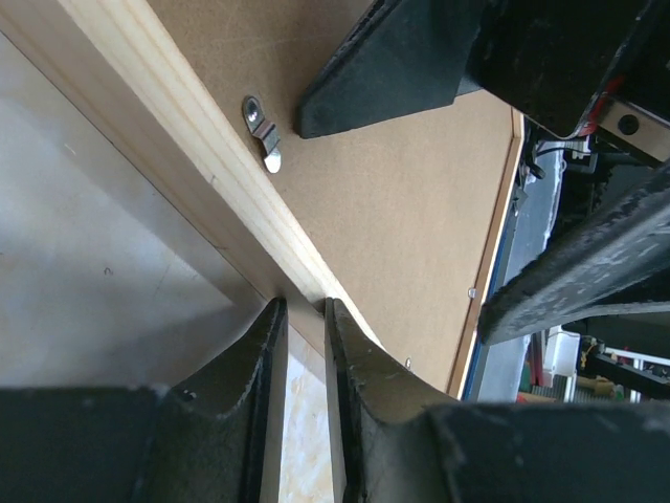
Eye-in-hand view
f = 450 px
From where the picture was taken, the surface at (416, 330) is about 278 millimeters away.
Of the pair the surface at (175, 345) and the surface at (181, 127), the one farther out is the surface at (175, 345).
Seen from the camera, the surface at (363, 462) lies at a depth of 52 millimeters.
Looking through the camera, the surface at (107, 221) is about 97 millimeters away.
